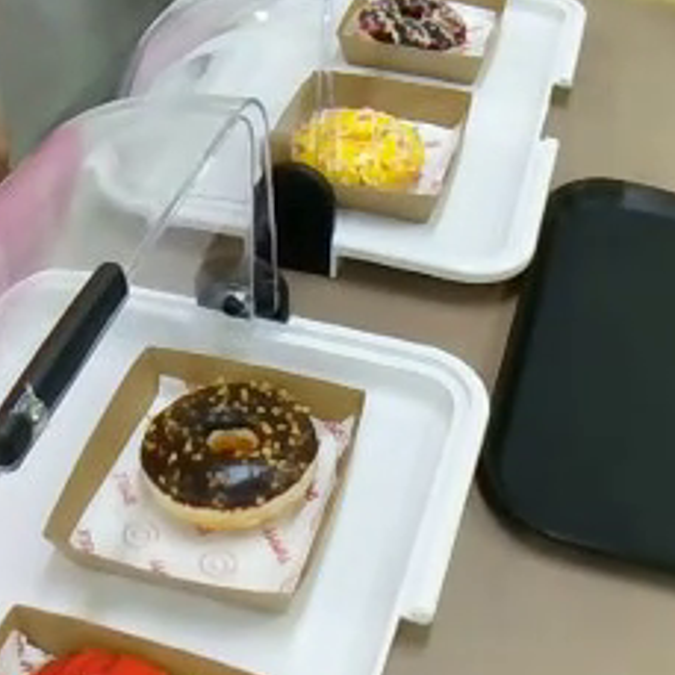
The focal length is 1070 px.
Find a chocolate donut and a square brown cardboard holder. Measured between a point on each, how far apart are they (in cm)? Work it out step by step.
Chocolate donut: at (231, 449), depth: about 55.8 cm
Square brown cardboard holder: at (328, 399), depth: about 59.2 cm
Difference in the image plane: about 6.0 cm
Depth difference = 59.2 - 55.8 = 3.4 cm
Distance = sqrt(difference in the image plane^2 + depth difference^2) = sqrt(6.0^2 + 3.4^2) = 6.9 cm
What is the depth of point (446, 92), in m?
0.807
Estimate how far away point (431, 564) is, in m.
0.512
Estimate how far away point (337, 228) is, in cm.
70.1
